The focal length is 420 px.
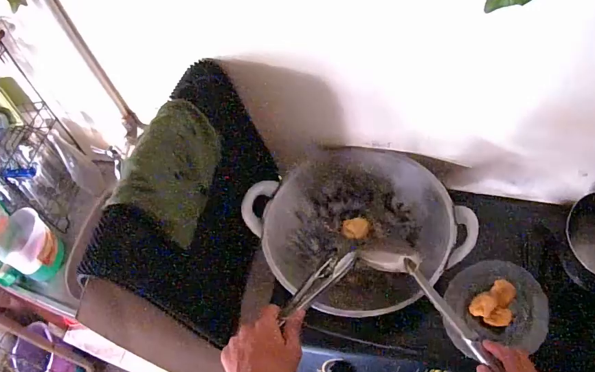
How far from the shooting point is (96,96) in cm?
95.6

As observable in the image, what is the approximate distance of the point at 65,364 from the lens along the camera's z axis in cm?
146.8

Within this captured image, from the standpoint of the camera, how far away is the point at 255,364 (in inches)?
17.52

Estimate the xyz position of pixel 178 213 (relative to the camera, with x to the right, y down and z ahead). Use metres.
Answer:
(-0.171, 0.038, 0.589)

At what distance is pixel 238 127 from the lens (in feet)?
2.40

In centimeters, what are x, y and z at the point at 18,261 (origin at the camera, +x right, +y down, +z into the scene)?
(-69.5, 17.5, 87.0)

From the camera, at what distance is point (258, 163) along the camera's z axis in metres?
0.75

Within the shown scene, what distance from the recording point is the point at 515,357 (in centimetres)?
44.6

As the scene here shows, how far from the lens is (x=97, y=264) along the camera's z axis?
0.49m

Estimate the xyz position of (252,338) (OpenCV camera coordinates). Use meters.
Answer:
(-0.055, 0.178, 0.474)

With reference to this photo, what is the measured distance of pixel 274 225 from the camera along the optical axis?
0.74 metres

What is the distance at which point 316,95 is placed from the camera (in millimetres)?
747
